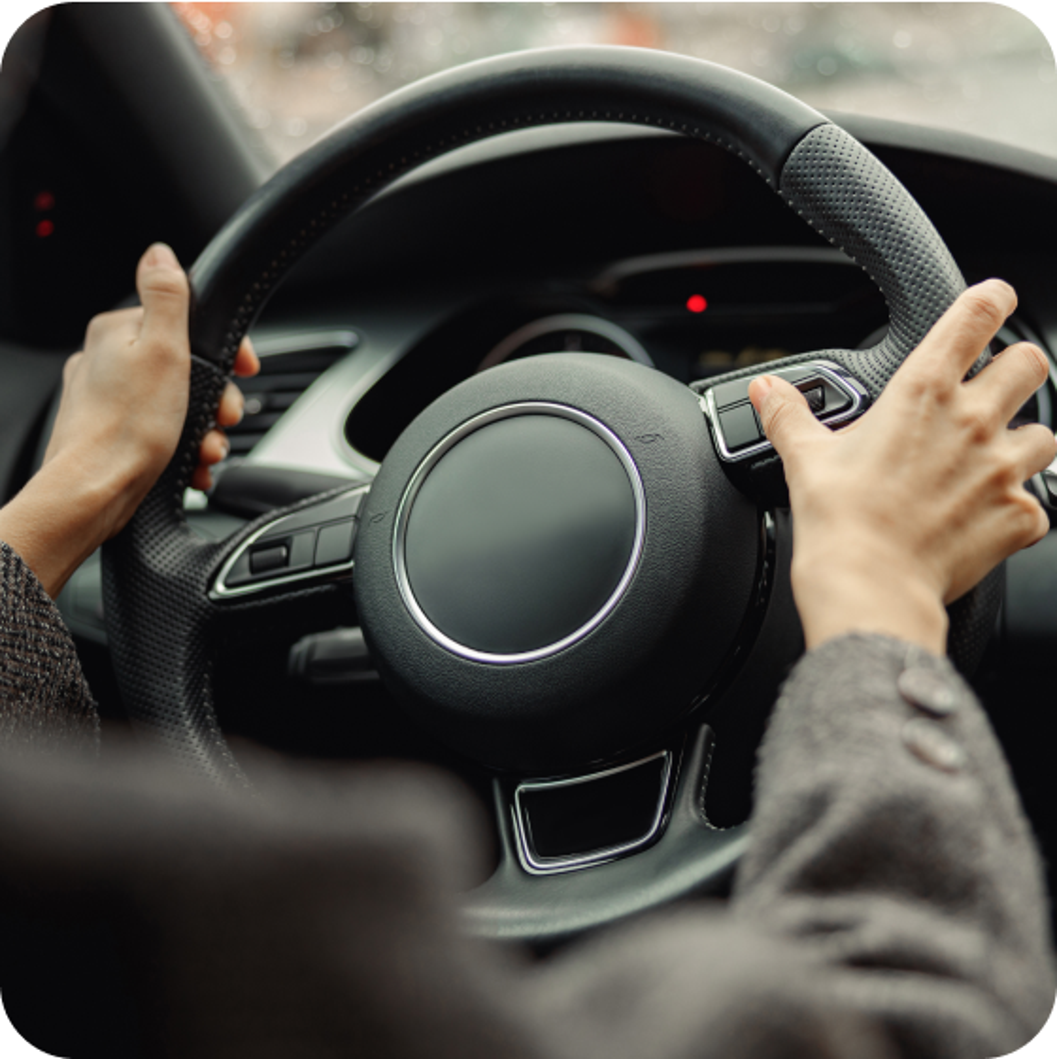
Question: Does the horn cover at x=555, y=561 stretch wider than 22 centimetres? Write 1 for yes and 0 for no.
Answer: 0

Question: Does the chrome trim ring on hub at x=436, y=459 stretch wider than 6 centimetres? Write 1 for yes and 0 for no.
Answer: 1

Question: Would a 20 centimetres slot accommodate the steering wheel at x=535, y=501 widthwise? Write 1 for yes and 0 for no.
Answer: 0

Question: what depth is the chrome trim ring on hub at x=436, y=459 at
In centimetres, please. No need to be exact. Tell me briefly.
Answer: Roughly 59 centimetres.

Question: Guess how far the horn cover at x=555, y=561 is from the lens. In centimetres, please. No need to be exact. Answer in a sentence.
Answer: Its depth is about 55 centimetres.

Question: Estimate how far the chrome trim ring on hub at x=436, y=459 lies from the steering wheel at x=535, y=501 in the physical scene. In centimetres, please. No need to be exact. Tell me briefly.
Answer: About 6 centimetres apart.

